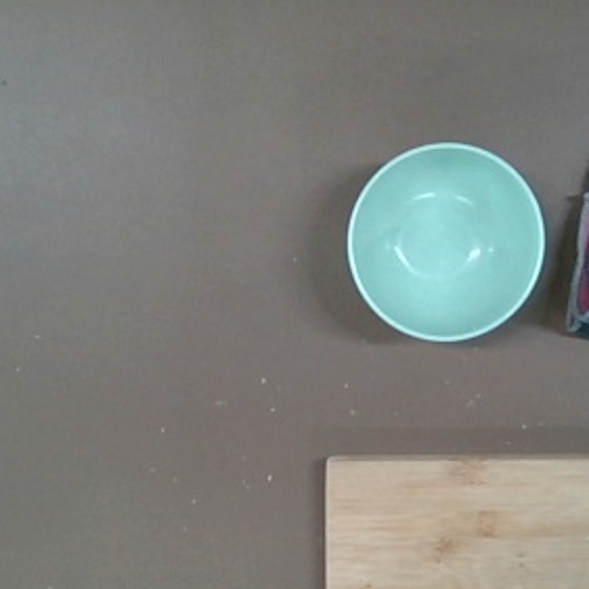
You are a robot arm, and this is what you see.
Compared to 20cm, is the green bowl at (449, 225) wider? Answer in JSON.
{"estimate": false}
How much is the distance from the cutting board at (449, 550) to the green bowl at (449, 225) (centimetres)? Round it. Answer in JSON.
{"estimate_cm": 22}
Estimate the distance from the camera to the green bowl at (449, 225). I need it in centimetres. Round it. Answer in JSON.
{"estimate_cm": 53}
